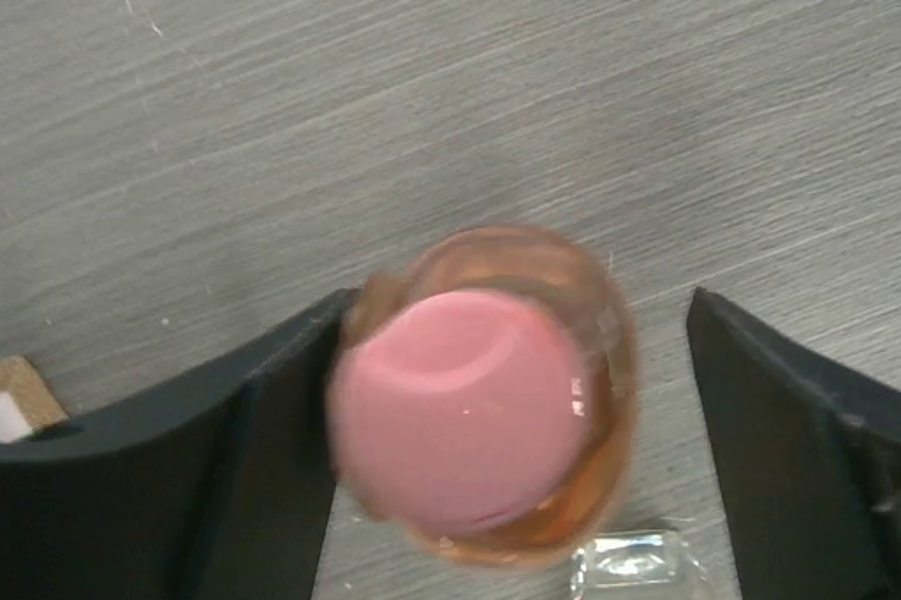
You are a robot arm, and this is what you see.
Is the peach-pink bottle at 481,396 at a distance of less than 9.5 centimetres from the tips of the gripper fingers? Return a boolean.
True
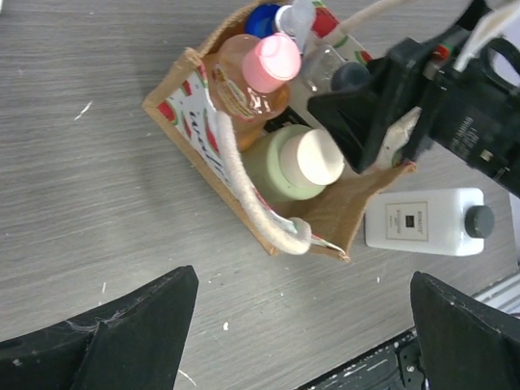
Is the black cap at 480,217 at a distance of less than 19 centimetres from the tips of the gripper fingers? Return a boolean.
False
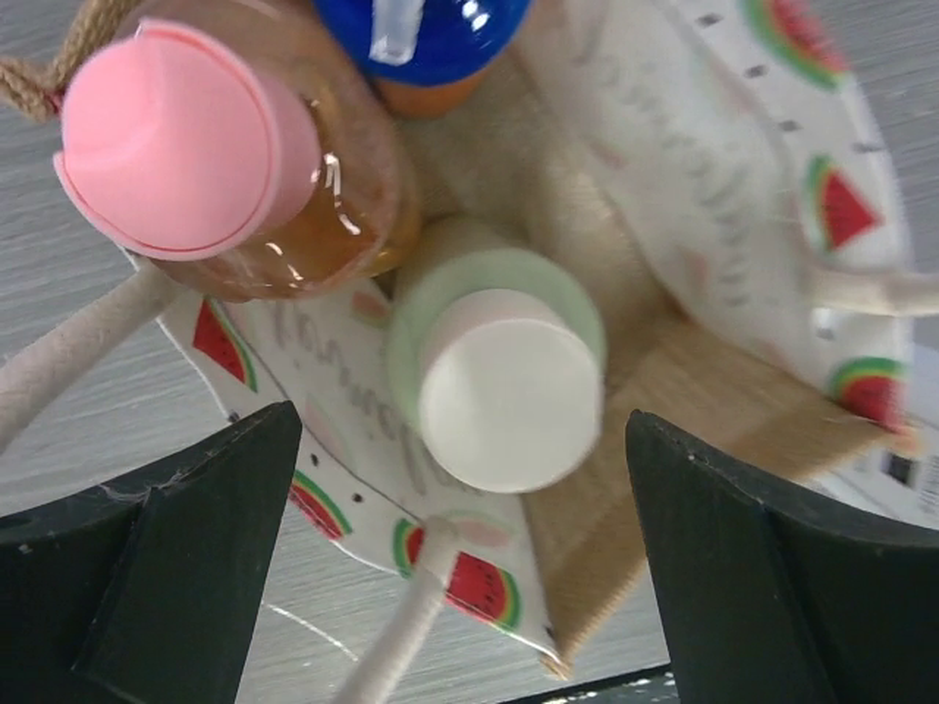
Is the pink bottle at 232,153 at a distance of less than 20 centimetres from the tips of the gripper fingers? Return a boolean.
True
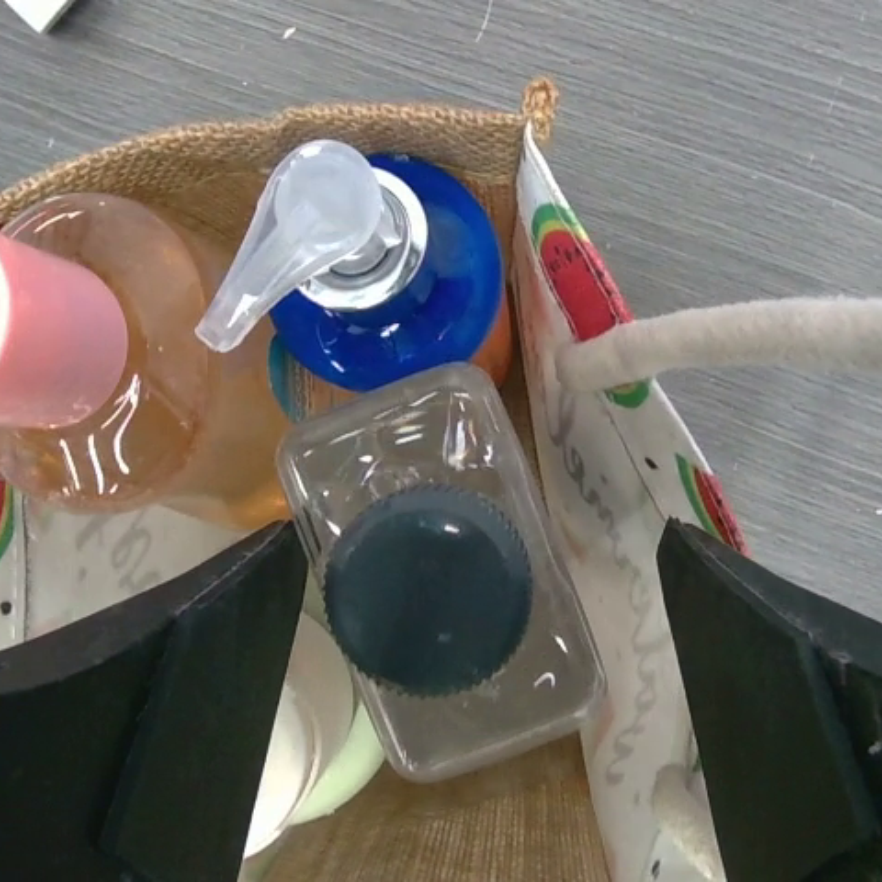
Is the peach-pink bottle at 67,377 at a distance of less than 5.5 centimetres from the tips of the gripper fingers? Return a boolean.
False
